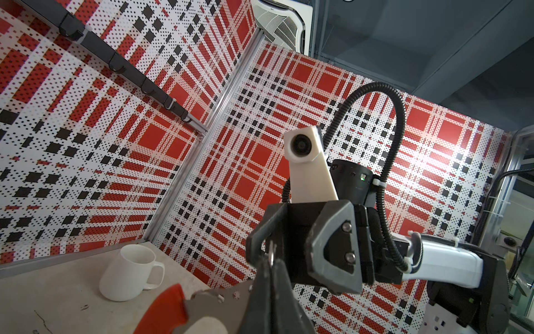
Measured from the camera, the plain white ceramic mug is 42.5 cm away.
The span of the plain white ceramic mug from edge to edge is 12.0 cm.
